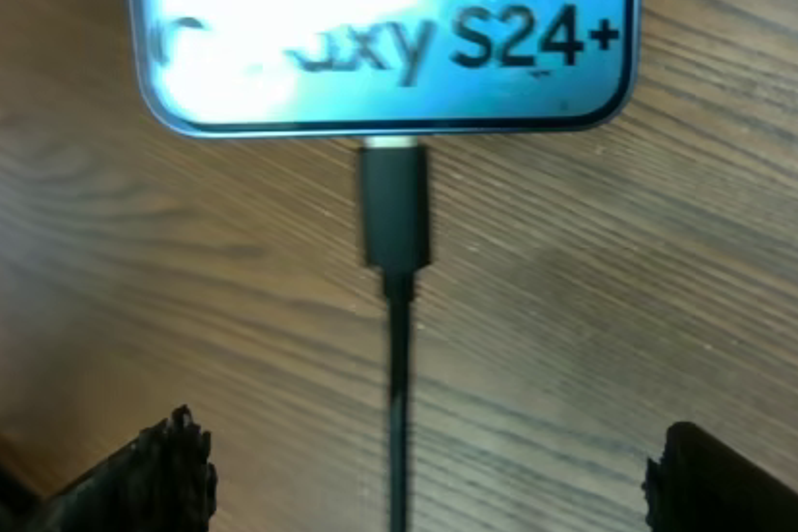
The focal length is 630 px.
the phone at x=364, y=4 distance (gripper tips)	6.8 centimetres
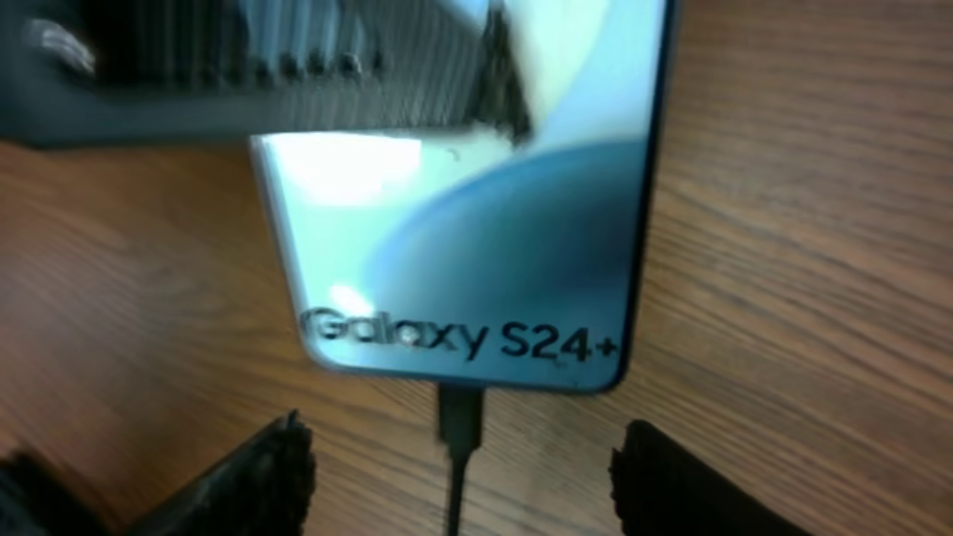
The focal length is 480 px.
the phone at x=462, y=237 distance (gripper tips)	4.0 centimetres
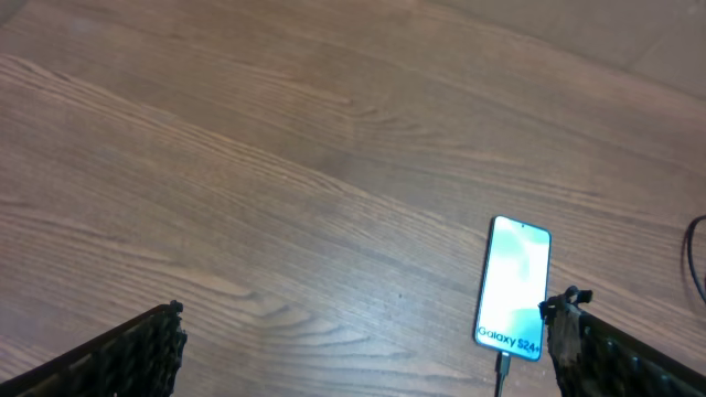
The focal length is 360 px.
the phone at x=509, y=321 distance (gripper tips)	36.9 centimetres
